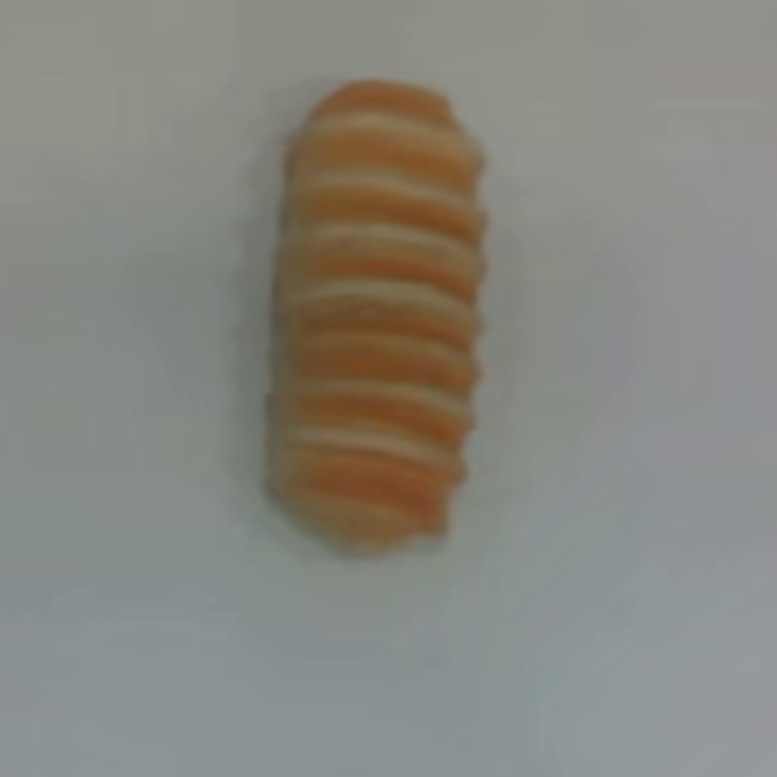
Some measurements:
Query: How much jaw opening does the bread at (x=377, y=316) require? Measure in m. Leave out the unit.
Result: 0.061
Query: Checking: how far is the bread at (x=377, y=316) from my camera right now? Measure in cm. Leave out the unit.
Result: 39.2
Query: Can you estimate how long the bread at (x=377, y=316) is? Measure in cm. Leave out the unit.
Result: 14.5
